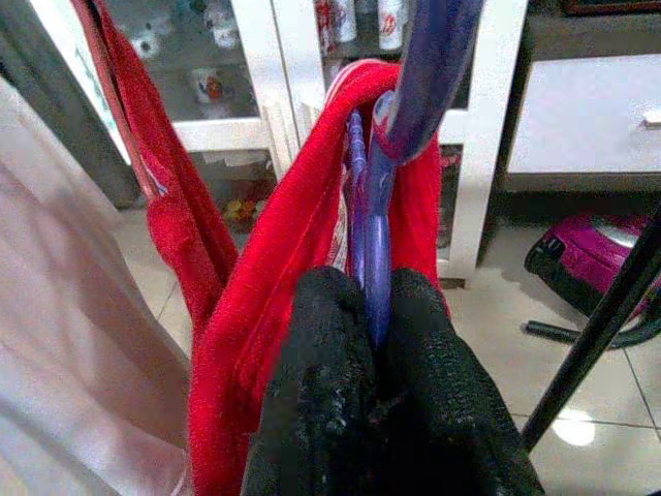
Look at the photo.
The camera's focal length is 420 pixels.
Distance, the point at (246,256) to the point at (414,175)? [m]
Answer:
0.061
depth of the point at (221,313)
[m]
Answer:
0.098
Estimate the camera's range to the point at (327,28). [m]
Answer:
0.691
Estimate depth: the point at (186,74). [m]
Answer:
0.920
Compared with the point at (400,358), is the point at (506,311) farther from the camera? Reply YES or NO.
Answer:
YES.
